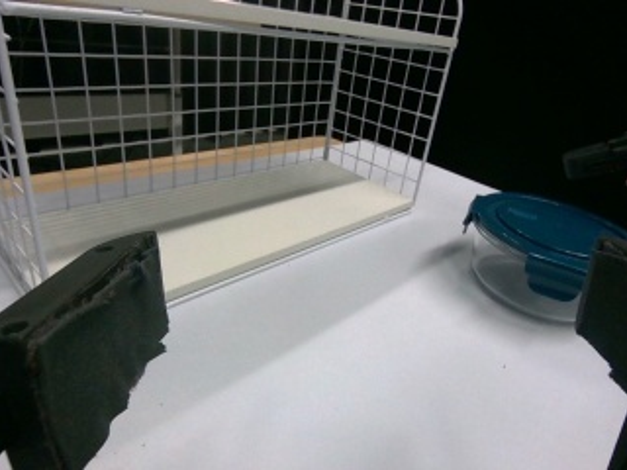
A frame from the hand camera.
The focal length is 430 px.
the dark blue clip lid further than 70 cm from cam Nope.
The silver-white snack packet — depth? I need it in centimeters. Can't see any silver-white snack packet.
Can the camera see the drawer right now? Nope.
